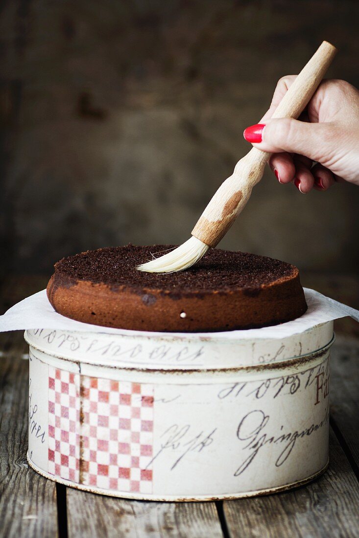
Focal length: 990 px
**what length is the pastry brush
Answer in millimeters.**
208 mm

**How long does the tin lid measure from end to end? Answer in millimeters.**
205 mm

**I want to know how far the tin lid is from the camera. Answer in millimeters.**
675 mm

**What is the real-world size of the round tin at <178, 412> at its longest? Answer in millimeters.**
208 mm

